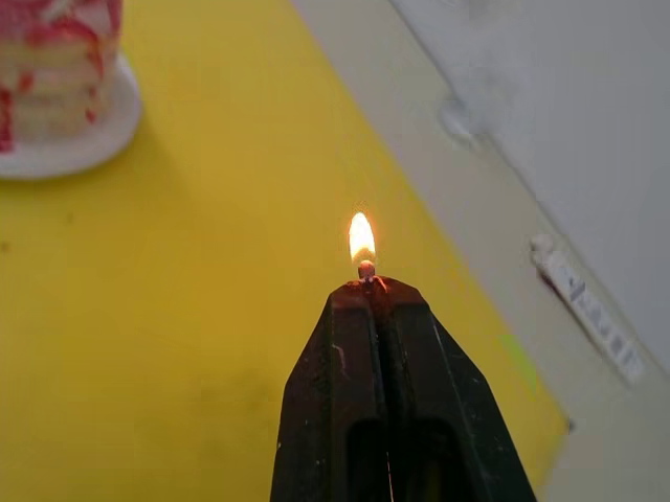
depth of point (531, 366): 0.329 m
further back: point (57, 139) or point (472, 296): point (472, 296)
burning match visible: yes
